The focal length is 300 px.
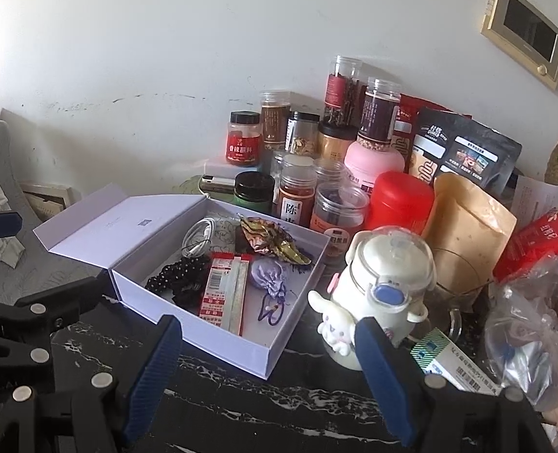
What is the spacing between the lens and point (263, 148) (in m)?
0.610

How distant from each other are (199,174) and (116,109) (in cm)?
28.9

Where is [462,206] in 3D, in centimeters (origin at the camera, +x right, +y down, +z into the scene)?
(25.7, -3.0, 36.0)

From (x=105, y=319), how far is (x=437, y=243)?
1.584ft

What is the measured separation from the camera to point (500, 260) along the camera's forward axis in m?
0.367

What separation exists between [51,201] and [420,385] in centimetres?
112.7

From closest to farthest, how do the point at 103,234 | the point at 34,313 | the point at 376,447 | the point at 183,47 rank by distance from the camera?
1. the point at 34,313
2. the point at 376,447
3. the point at 103,234
4. the point at 183,47

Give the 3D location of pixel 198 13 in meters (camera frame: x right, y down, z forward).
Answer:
(-0.166, -0.461, 0.504)

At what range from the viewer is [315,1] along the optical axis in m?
0.465

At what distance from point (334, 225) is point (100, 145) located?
2.201 ft

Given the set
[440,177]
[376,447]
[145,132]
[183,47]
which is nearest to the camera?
[376,447]

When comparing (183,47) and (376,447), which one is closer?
(376,447)

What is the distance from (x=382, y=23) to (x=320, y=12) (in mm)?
125

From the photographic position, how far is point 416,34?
0.460m

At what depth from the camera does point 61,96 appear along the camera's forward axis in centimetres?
63.5

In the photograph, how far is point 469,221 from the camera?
1.139 ft

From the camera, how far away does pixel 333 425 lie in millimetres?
262

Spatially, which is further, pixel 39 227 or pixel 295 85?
pixel 295 85

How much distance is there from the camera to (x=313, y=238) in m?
0.463

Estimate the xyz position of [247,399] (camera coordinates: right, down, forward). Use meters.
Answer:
(-0.033, 0.185, 0.280)

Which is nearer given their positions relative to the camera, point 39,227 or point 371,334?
point 371,334

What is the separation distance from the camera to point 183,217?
1.511ft

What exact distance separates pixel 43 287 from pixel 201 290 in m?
0.651
